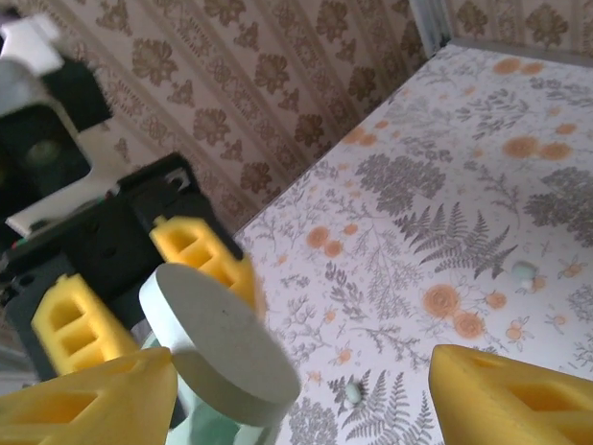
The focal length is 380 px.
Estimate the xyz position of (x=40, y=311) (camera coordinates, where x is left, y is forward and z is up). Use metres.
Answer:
(0.091, 0.133, -0.032)

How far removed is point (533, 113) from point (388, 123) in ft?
0.732

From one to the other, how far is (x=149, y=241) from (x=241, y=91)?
0.525 meters

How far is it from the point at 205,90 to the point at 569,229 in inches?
21.53

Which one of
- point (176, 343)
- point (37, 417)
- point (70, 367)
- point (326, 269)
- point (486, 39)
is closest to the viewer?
point (37, 417)

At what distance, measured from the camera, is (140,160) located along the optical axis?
0.627m

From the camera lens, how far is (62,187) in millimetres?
141

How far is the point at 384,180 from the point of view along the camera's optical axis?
1.917 ft

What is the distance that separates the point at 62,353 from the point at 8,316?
0.089 feet

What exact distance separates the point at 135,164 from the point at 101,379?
0.612 meters

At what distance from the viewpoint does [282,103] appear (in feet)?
2.270

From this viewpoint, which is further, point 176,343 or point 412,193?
point 412,193

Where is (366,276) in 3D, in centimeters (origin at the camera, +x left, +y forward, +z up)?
(-9.3, 50.0, -7.2)

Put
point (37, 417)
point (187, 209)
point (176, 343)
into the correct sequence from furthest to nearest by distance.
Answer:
point (187, 209)
point (176, 343)
point (37, 417)

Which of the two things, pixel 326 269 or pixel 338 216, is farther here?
pixel 338 216

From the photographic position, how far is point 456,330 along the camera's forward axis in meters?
0.401

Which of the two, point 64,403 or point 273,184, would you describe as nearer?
point 64,403

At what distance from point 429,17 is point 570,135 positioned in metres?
0.396

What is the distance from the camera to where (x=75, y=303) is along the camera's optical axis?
0.138m

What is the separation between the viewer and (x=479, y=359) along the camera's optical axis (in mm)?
81

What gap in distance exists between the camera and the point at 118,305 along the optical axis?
0.179m

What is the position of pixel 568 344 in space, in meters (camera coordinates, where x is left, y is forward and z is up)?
(-0.253, 0.343, -0.114)

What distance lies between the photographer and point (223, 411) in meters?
0.097
